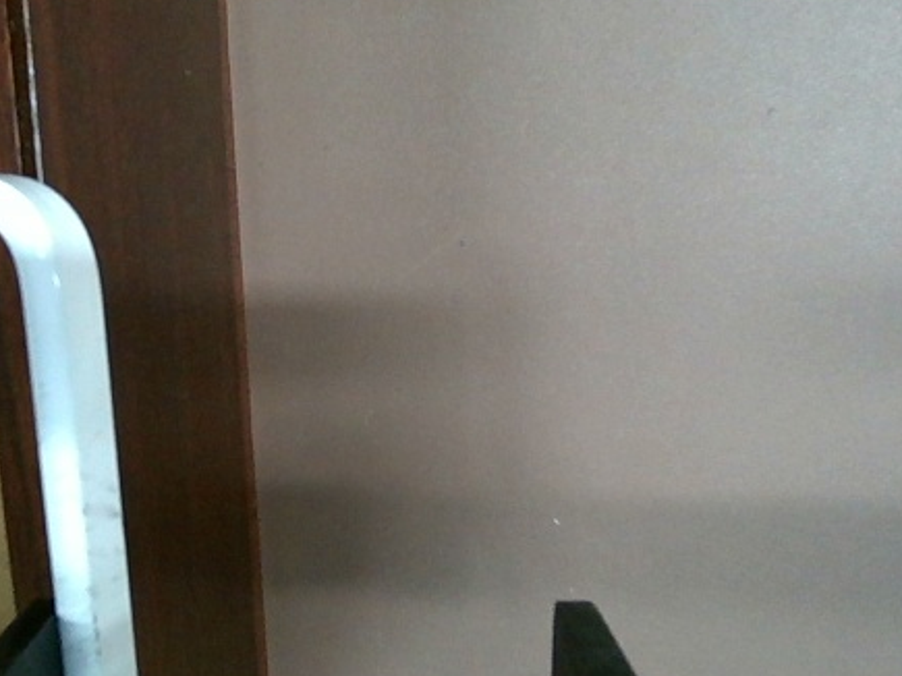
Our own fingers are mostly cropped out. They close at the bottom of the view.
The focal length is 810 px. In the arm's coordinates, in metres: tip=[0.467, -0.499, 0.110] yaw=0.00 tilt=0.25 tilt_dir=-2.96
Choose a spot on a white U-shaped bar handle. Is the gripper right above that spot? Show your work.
White U-shaped bar handle: pixel (36, 220)
Where the gripper would land: (423, 474)
Offset right in the image: about -0.033 m
Offset up in the image: about 0.087 m
Image right, in the arm's axes = (cos(yaw), sin(yaw)) = (cos(0.00), sin(0.00)) = (1.000, 0.000)
Image up, in the arm's axes = (-sin(yaw), cos(yaw)) = (0.000, 1.000)
Move = offset right * image right + offset up * image up = -0.033 * (1.000, 0.000) + 0.087 * (0.000, 1.000) = (-0.033, 0.087) m
New position = tip + move = (0.467, -0.499) + (-0.033, 0.087) = (0.434, -0.412) m
Distance to move = sqrt((-0.033)^2 + 0.087^2) = 0.093 m
Lined up (within 0.02 m)? 0.093 >= 0.02, so no
